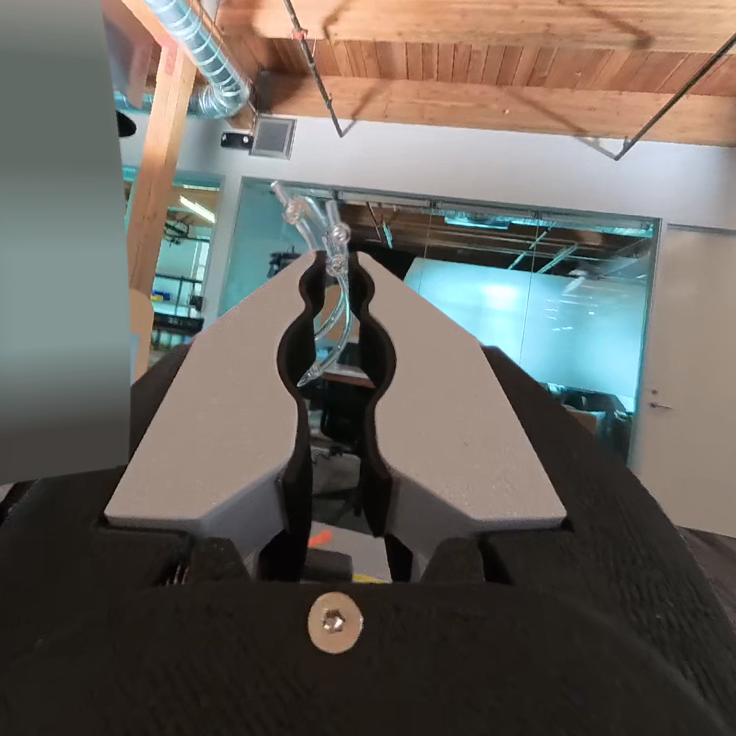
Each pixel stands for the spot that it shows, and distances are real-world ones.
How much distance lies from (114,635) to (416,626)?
32 mm

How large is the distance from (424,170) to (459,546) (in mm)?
4449

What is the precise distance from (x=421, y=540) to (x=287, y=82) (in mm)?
4938

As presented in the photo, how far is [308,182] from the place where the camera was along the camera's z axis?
166.26 inches

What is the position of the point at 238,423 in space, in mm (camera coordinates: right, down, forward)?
(-22, 8, 80)

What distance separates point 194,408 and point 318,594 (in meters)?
0.039

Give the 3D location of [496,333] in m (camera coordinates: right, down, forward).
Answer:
(1.099, -0.344, 4.153)

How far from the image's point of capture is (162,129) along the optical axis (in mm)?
2987

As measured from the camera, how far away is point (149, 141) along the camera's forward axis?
2.994 m

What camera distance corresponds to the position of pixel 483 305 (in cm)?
415.2

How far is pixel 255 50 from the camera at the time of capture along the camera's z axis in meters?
3.767

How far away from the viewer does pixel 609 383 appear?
13.433 ft

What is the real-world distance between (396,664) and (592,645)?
2.0cm

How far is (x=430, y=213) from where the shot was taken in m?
4.264

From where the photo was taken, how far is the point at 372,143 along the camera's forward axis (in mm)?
4116

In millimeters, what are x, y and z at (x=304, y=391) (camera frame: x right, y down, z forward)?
(-289, 81, 2108)

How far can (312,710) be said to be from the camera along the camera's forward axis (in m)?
0.049
